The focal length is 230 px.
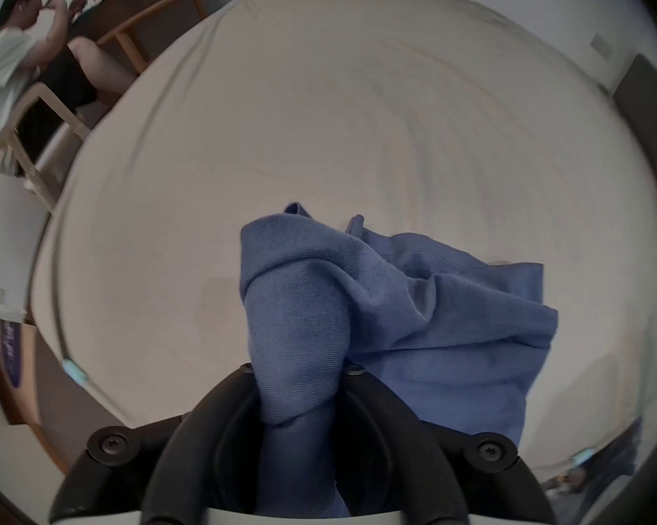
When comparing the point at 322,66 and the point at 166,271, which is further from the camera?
the point at 322,66

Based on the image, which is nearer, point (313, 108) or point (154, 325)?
point (154, 325)

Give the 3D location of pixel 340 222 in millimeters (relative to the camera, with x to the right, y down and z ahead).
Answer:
(9, -31, 178)

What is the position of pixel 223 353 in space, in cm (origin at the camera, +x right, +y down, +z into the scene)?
(-7.7, 6.9, 15.6)

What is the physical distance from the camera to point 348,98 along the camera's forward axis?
0.214m

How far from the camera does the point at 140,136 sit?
0.217m

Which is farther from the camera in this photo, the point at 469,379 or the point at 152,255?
the point at 152,255

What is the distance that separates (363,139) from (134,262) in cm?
25.1

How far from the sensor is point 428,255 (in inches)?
6.44

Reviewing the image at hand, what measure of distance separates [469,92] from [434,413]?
1.169 ft

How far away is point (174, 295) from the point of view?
0.548ft

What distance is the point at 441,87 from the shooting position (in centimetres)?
22.1

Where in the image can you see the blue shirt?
[426, 311]

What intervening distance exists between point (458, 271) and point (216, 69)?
40.3cm

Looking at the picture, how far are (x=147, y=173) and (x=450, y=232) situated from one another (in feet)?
1.032

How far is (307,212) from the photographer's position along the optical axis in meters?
0.181

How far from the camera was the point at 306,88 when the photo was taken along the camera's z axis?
0.722 ft

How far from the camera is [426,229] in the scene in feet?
0.577
